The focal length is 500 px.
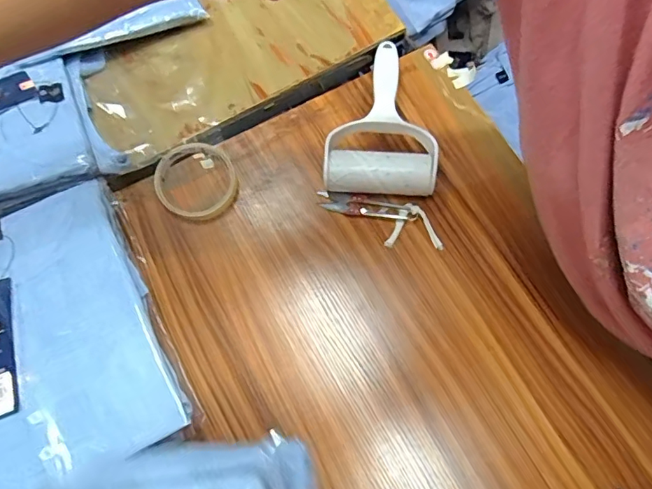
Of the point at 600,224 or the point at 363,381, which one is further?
the point at 363,381

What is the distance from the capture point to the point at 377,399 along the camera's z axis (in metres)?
0.455

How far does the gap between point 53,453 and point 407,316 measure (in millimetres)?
319

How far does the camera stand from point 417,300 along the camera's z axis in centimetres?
49.3

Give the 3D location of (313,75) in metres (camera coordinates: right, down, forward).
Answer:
(-0.014, -0.192, 0.568)

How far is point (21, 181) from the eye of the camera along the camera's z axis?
0.477 m

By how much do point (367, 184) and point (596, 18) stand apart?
0.296 m

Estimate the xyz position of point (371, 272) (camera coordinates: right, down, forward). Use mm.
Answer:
(46, 28, 494)

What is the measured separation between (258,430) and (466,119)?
0.385 m

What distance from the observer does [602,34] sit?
0.706ft

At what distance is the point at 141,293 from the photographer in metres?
0.450

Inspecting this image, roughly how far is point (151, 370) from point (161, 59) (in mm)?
366

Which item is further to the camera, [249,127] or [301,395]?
[249,127]

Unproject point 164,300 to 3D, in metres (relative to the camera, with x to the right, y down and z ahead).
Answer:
(-0.154, 0.054, 0.486)

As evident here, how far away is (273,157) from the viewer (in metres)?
0.545

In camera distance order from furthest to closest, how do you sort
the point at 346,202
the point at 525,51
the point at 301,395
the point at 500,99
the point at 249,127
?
the point at 500,99, the point at 249,127, the point at 346,202, the point at 301,395, the point at 525,51

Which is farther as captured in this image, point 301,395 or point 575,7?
point 301,395

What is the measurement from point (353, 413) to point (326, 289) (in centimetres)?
11.9

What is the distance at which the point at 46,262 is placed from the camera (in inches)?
17.83

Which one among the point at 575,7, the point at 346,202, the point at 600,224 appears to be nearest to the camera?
the point at 575,7

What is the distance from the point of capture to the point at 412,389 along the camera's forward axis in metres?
0.459

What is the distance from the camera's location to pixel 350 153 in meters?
0.501
